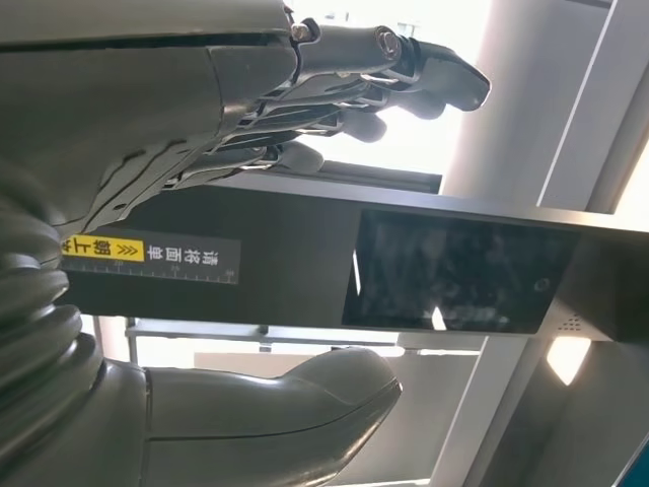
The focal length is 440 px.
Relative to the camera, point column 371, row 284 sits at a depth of 15.1 inches.
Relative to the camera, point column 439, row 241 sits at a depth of 14.2 inches.
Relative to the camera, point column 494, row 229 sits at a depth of 13.9 inches.
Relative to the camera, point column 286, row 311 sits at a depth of 15.7 inches.
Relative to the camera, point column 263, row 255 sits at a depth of 14.5 inches.
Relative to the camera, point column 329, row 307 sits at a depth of 15.6 inches.
